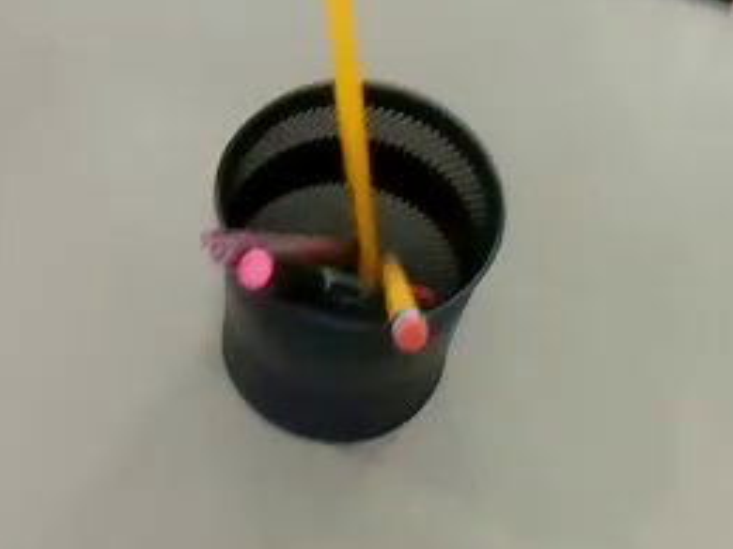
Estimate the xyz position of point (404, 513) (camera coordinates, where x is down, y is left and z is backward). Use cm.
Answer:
(8.3, -1.4, -34.9)

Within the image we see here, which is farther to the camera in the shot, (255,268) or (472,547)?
(472,547)

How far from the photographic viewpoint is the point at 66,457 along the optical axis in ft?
1.133

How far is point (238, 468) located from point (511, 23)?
0.794 feet

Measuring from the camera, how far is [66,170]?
1.314 ft

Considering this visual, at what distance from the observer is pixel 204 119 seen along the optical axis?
0.418 meters

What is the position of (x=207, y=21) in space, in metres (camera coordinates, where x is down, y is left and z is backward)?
(-0.114, 0.069, -0.444)

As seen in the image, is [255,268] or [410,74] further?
[410,74]

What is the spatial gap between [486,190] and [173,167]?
154 mm

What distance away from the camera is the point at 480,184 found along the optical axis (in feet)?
0.999

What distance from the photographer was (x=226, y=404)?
14.21 inches

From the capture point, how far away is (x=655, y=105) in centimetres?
44.8

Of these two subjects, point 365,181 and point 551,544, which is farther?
point 551,544

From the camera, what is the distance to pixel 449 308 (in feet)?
0.939

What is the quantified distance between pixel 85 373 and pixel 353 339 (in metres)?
0.128

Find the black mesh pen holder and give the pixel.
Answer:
(353,302)

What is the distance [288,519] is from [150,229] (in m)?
0.126

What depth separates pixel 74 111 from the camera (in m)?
0.415
